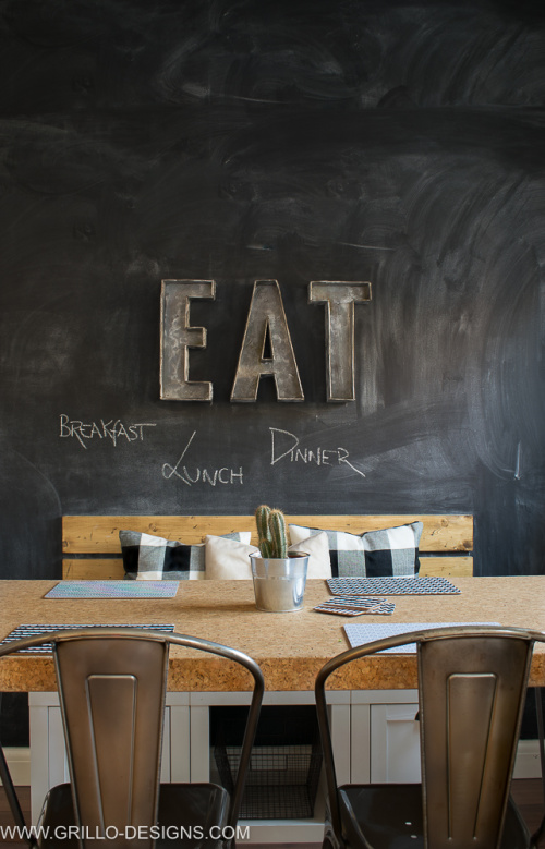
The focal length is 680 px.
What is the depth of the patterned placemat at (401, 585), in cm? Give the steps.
Endpoints: (328, 588), (453, 584)
Real span ≈ 33.6 cm
Apparent span = √((453 - 328)² + (588 - 584)²) = 125 px
Depth = focal length × real span / apparent span = 680 × 33.6 / 125 = 182.8 cm
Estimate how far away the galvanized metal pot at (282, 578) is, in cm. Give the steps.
Endpoints: (288, 551), (288, 612)
Real span ≈ 13.8 cm
Apparent span = 612 - 551 = 61 px
Depth = focal length × real span / apparent span = 680 × 13.8 / 61 = 153.8 cm
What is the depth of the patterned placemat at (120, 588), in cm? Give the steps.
Endpoints: (51, 589), (177, 589)
Real span ≈ 32.9 cm
Apparent span = 177 - 51 = 126 px
Depth = focal length × real span / apparent span = 680 × 32.9 / 126 = 177.6 cm
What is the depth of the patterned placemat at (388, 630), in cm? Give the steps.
Endpoints: (344, 626), (500, 625)
Real span ≈ 31.3 cm
Apparent span = √((500 - 344)² + (626 - 625)²) = 156 px
Depth = focal length × real span / apparent span = 680 × 31.3 / 156 = 136.4 cm
